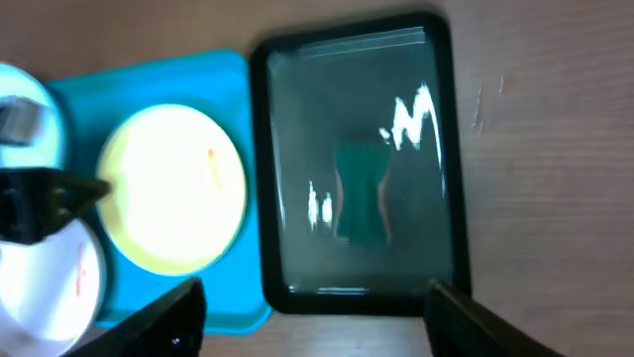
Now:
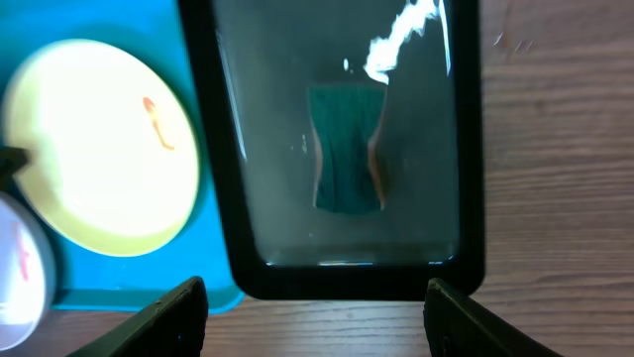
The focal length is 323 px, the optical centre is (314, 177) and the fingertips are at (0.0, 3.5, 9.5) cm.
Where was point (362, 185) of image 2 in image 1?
[373, 220]
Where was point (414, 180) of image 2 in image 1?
[414, 220]
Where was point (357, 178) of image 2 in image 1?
[369, 214]
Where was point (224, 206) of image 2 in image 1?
[264, 233]
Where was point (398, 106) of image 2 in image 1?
[401, 163]
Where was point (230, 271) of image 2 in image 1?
[261, 287]
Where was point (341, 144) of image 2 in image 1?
[358, 186]
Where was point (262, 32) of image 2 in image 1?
[303, 104]
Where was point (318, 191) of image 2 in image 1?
[338, 225]
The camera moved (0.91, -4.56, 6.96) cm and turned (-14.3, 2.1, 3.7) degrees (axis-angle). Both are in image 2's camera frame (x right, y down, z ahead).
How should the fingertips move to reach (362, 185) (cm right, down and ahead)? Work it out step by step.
Match in image 1: (373, 220)
Lens distortion: small
Without the rotation = (373, 220) rotated by (14.3, -2.1, -3.7) degrees = (361, 135)
Shift in y = 135 - 185 = -50 px
Pixels from centre = 135 - 177 = -42 px
Depth = (focal length * move down - pixels from centre * move ahead) / shift = (323 * (-4.56) - (-42) * 6.96) / (-50) = (-1472.88 - (-292.32)) / (-50) = -1180.56 / (-50) = 23.6 cm
Right of the camera = (x - centre x) * depth / focal length = (362 - 314) * 23.6 / 323 = 3.5 cm
Down from the camera = (y - centre y) * depth / focal length = (185 - 177) * 23.6 / 323 = 0.6 cm
From the fingertips = (right, down, depth) - fingertips = (3.5, 0.6, 23.6) - (0.0, 3.5, 9.5) = (3.5, -2.9, 14.1) cm
Would the fingertips close on that exact spot? no
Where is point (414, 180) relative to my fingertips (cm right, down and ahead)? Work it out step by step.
Match in image 1: (414, 220)
Lens distortion: small
Without the rotation = (414, 220) rotated by (14.3, -2.1, -3.7) degrees = (401, 133)
Shift in y = 133 - 180 = -47 px
Pixels from centre = 133 - 177 = -44 px
Depth = (focal length * move down - pixels from centre * move ahead) / shift = (323 * (-4.56) - (-44) * 6.96) / (-47) = (-1472.88 - (-306.24)) / (-47) = -1166.64 / (-47) = 24.8 cm
Right of the camera = (x - centre x) * depth / focal length = (414 - 314) * 24.8 / 323 = 7.7 cm
Down from the camera = (y - centre y) * depth / focal length = (180 - 177) * 24.8 / 323 = 0.2 cm
From the fingertips = (right, down, depth) - fingertips = (7.7, 0.2, 24.8) - (0.0, 3.5, 9.5) = (7.7, -3.3, 15.3) cm
Would the fingertips close on that exact spot? no
